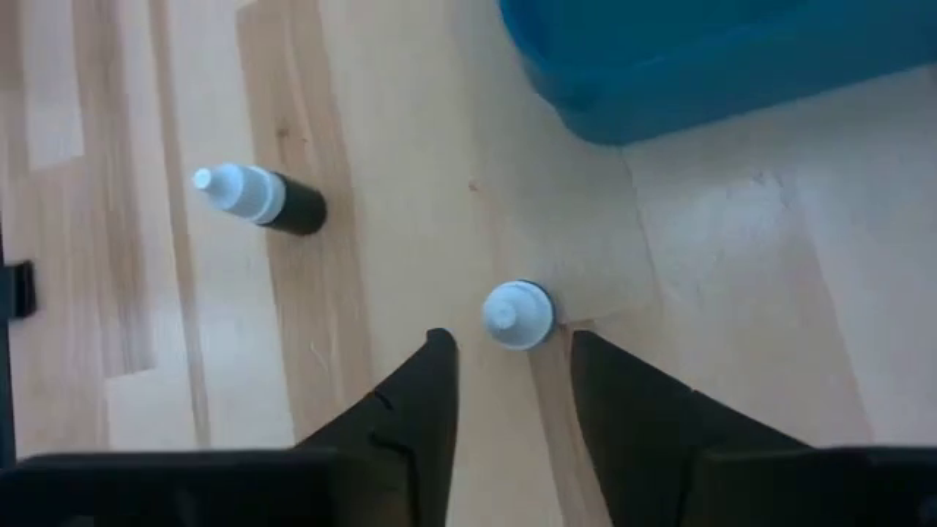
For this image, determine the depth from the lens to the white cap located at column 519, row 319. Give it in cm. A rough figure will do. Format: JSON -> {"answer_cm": 11}
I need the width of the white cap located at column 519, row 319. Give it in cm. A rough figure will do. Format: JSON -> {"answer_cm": 2}
